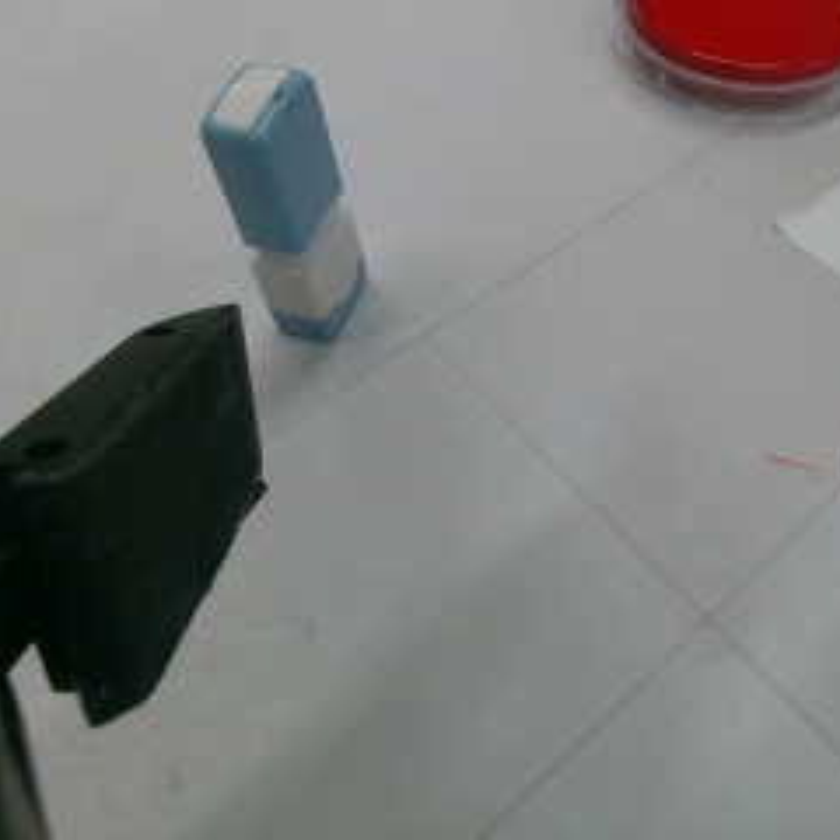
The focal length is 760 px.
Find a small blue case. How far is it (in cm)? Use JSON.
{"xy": [267, 138], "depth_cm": 13.7}
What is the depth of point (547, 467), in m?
0.167
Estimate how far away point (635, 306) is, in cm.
19.0
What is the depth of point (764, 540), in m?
0.159
